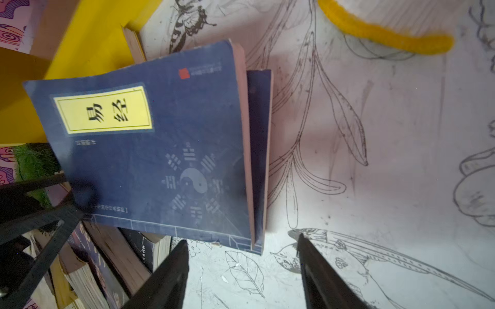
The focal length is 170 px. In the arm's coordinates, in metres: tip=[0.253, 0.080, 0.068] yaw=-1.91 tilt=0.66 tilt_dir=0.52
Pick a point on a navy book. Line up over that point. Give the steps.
Navy book: pixel (147, 128)
Going straight down, the gripper lands at: (266, 222)
Offset right in the image ~ -0.085 m
Offset up in the image ~ 0.064 m
Image right, in the arm's axes = (cos(yaw), sin(yaw)) = (cos(-1.91), sin(-1.91)) = (-0.333, -0.943)
Image up, in the arm's axes = (-sin(yaw), cos(yaw)) = (0.943, -0.333)
Move = offset right * image right + offset up * image up = -0.085 * (-0.333, -0.943) + 0.064 * (0.943, -0.333) = (0.089, 0.059) m
Target = tip + move = (0.253, 0.080) + (0.089, 0.059) = (0.342, 0.139) m
Length of the move = sqrt(0.089**2 + 0.059**2) = 0.107 m
Lined up to begin with (within 0.02 m)? 0.107 >= 0.02, so no
